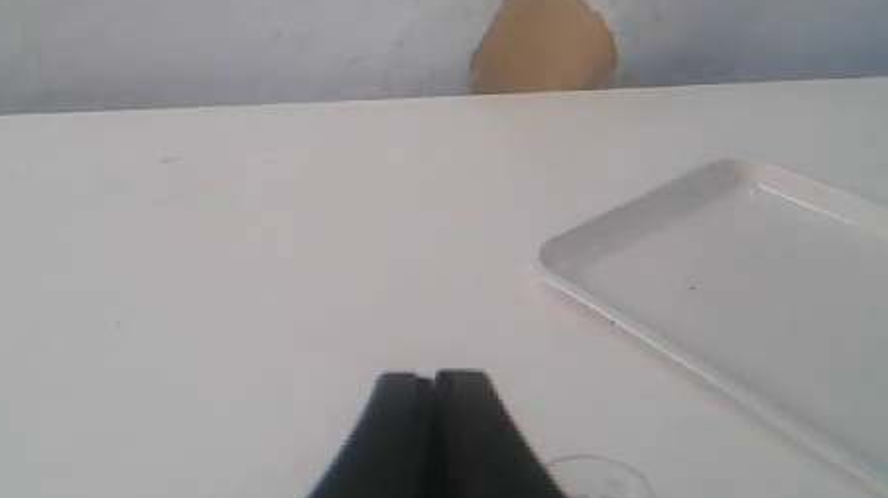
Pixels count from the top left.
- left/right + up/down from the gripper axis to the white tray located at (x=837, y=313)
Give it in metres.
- right by 0.194 m, down by 0.151 m
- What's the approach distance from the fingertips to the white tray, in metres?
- roughly 0.299 m
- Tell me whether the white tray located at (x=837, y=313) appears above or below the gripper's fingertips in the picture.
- above
